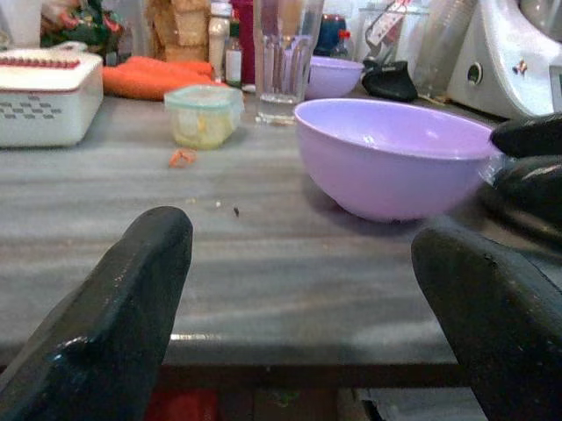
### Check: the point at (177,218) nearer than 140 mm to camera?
yes

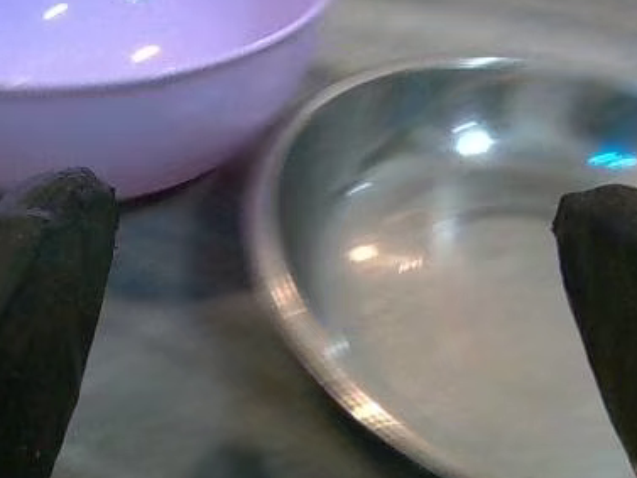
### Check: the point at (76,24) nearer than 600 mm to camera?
yes

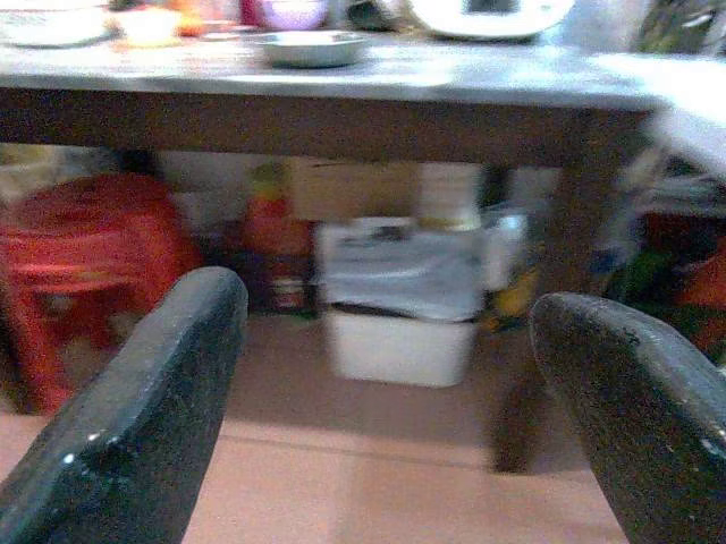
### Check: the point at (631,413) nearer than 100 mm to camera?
yes

